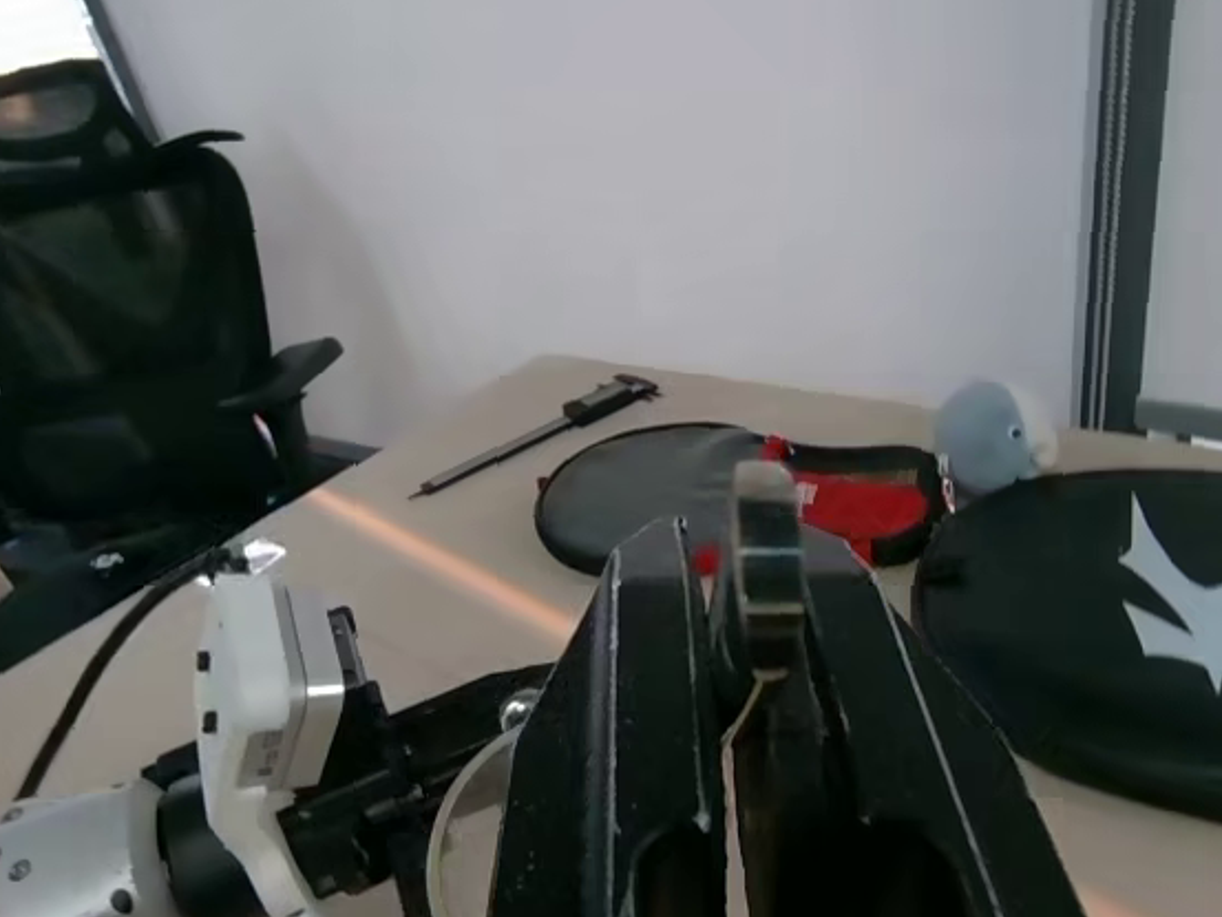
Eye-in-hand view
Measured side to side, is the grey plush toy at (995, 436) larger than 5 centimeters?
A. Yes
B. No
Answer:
A
